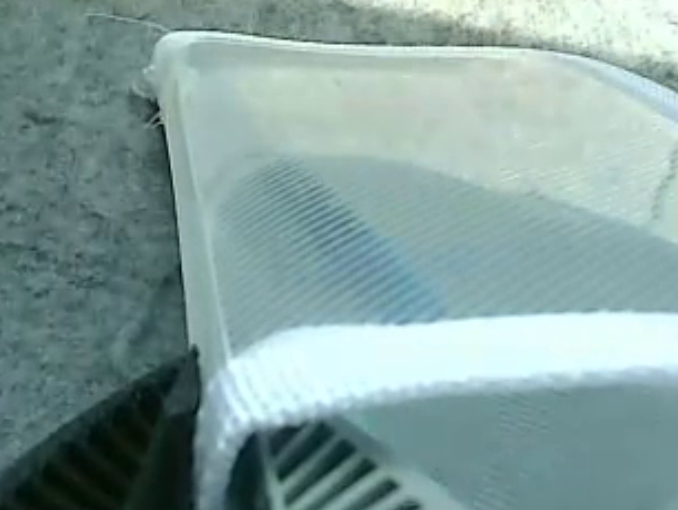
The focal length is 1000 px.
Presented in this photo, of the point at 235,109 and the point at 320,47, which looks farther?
the point at 320,47

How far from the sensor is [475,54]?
31.6 cm

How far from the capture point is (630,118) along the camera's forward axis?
1.018 feet

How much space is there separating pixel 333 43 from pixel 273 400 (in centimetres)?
21.5

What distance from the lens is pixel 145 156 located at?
0.293 metres

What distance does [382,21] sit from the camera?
0.315m

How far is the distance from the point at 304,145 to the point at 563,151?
0.075m

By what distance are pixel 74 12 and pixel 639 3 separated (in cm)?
17.8

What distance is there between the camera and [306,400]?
0.112 m

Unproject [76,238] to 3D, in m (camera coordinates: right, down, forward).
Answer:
(-0.076, -0.005, 0.284)

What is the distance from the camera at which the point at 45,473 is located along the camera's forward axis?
107mm

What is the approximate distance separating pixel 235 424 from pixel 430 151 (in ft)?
0.599

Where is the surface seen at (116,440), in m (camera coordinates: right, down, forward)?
(-0.026, 0.022, 0.116)

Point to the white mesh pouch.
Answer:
(524, 262)

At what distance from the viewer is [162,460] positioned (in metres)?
0.115

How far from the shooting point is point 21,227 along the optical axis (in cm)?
28.2

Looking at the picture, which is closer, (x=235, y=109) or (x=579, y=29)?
(x=235, y=109)
